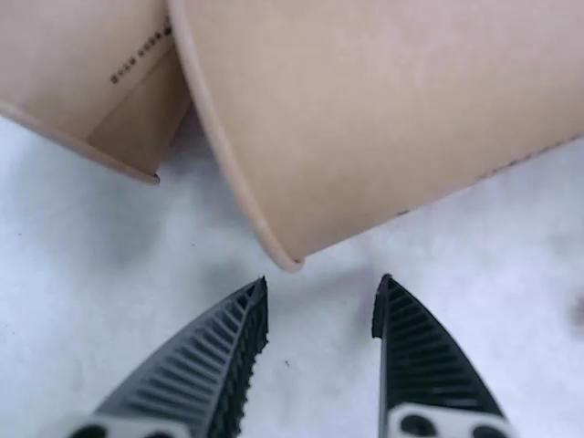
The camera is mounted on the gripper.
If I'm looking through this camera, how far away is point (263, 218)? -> 7.3 centimetres
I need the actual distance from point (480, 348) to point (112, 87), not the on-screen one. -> 11.9 centimetres
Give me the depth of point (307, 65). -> 6.9 centimetres
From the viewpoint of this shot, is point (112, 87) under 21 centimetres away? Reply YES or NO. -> YES
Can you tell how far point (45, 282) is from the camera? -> 16.3 centimetres
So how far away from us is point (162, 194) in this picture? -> 15.0 centimetres
